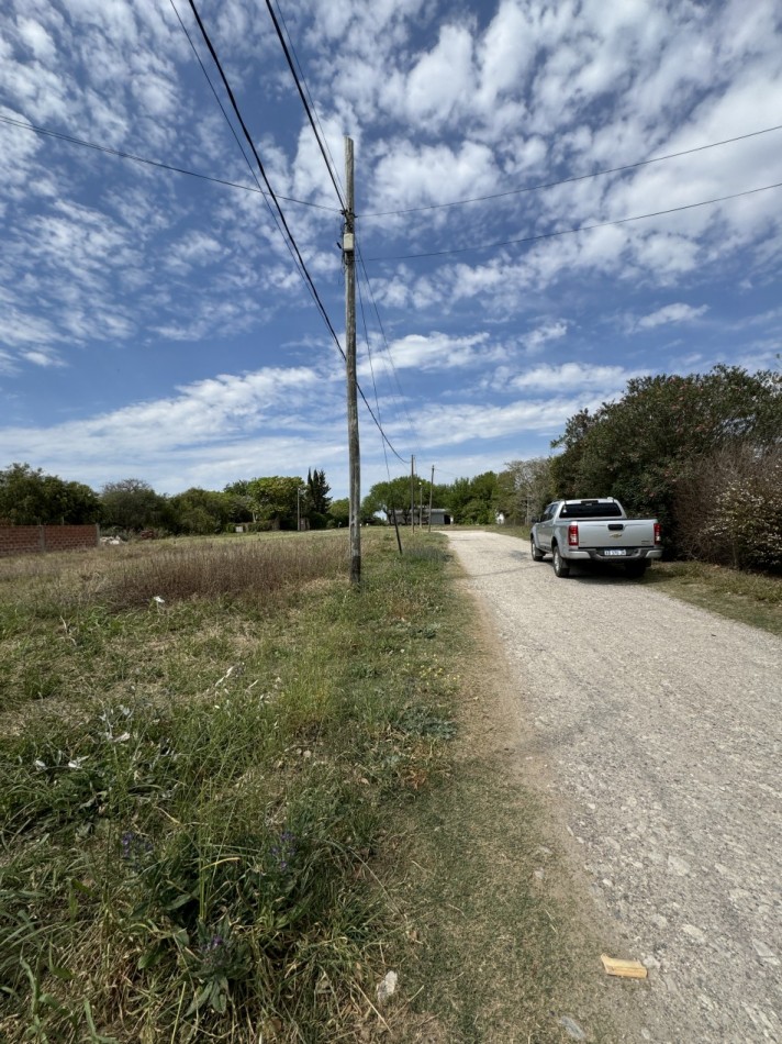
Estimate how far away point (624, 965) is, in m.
1.758
